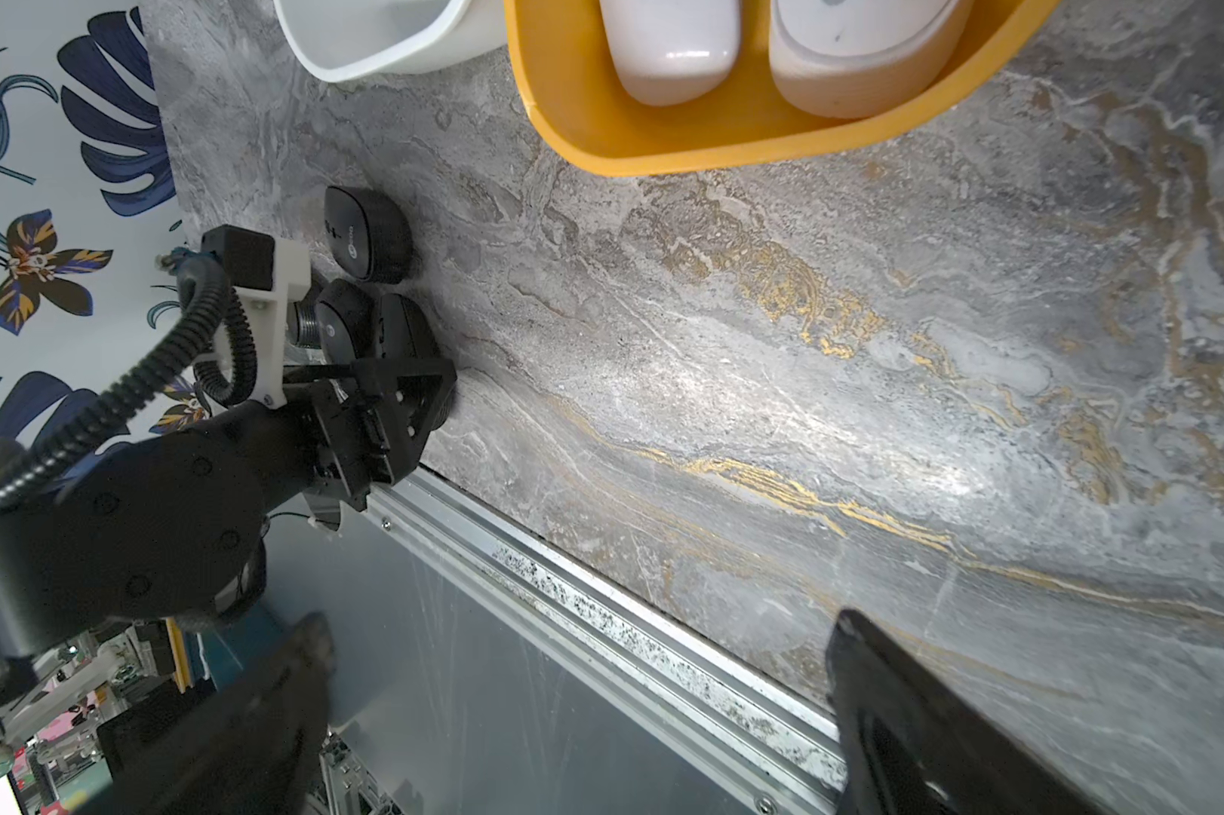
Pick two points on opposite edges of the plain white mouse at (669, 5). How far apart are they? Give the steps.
Physical size ≈ 5.2 cm
Edge pixels: (602, 10), (739, 1)
Size in the image = √((739 − 602)² + (10 − 1)²) = 137 px
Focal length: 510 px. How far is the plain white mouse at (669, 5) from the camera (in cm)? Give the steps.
Depth = focal length × physical size / size in the image = 510 × 5.2 / 137 = 19.4 cm
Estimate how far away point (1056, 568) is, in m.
0.186
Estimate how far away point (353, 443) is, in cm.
27.6
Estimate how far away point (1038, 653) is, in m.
0.197
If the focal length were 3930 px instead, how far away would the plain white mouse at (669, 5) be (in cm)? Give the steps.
Depth = focal length × physical size / size in the image = 3930 × 5.2 / 137 = 149.2 cm
